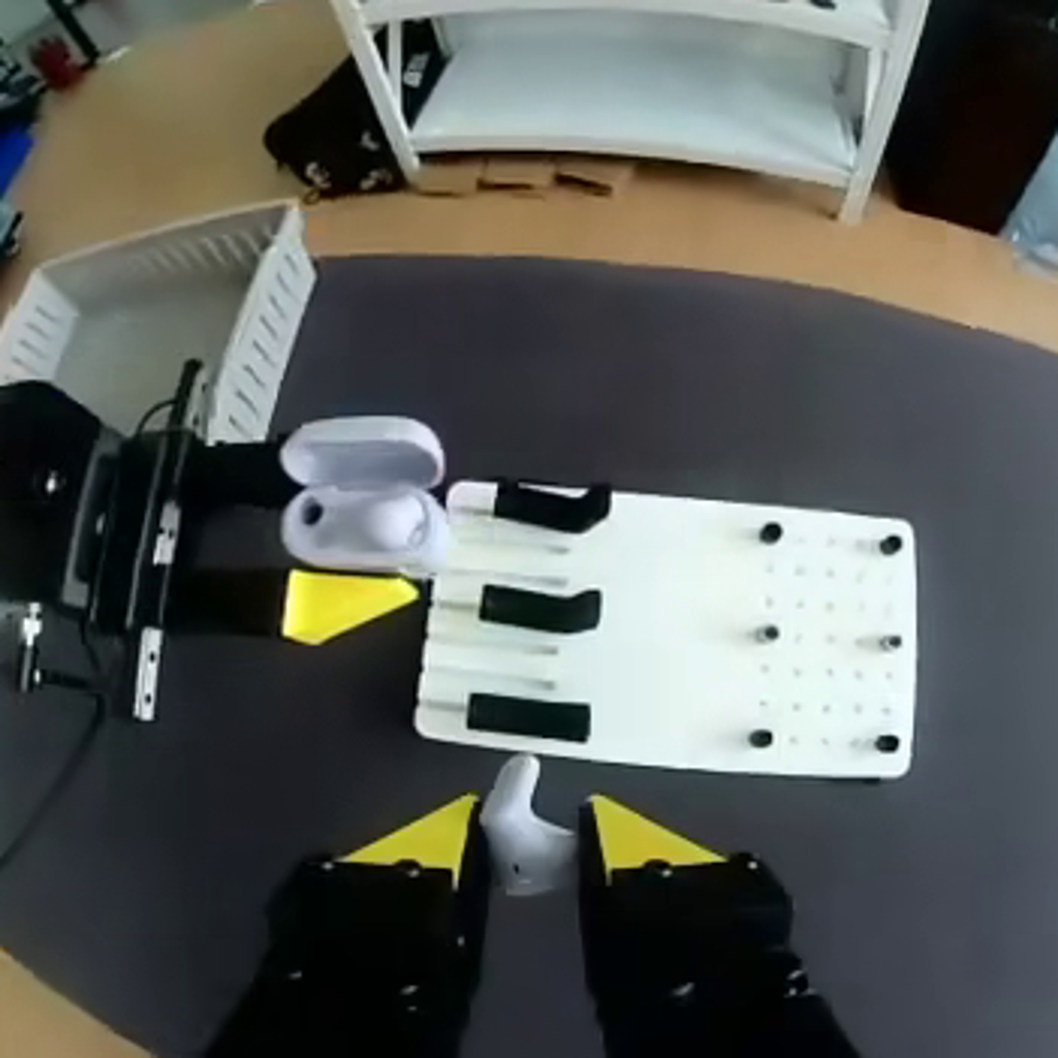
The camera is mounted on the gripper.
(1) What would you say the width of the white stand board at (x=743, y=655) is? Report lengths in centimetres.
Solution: around 15.6 centimetres
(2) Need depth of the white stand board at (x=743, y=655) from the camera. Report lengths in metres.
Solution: around 0.353 metres
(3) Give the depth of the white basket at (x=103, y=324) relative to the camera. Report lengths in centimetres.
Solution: around 48.5 centimetres
